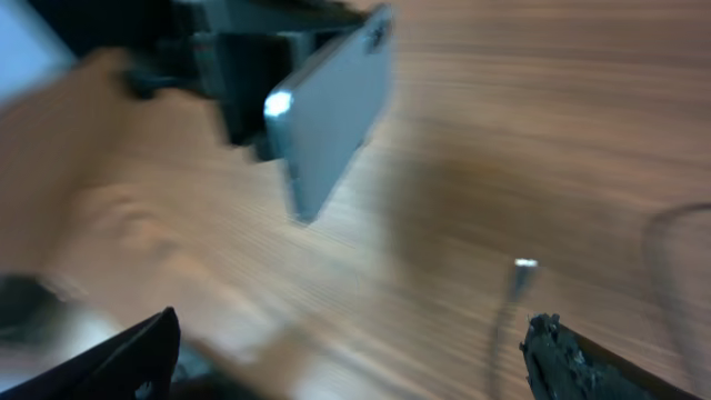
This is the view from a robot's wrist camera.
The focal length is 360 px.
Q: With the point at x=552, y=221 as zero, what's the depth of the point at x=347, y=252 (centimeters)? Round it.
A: 9
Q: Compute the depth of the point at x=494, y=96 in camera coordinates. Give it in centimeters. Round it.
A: 44
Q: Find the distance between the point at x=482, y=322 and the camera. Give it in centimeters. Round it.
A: 38
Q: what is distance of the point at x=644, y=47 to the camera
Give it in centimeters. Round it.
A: 38
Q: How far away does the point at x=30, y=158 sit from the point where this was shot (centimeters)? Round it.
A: 69
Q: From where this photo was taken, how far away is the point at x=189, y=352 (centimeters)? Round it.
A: 53
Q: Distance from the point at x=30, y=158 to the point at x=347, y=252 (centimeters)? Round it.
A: 67
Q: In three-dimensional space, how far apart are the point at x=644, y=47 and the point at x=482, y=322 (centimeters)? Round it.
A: 34
